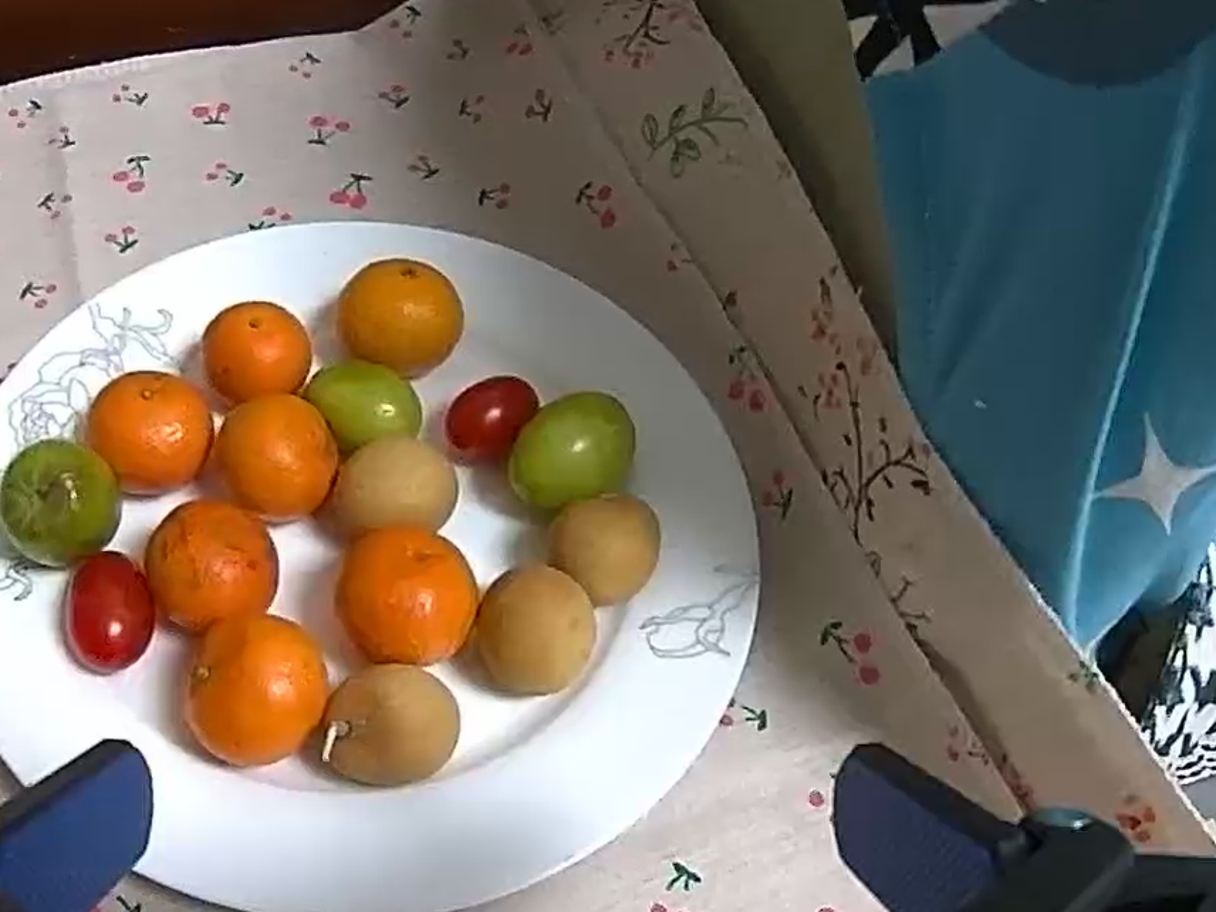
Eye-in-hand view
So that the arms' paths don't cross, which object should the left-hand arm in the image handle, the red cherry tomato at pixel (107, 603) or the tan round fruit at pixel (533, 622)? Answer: the red cherry tomato
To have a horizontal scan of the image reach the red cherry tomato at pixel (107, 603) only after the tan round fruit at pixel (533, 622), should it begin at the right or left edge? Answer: right
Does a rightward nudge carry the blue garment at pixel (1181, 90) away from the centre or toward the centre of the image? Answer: away from the centre
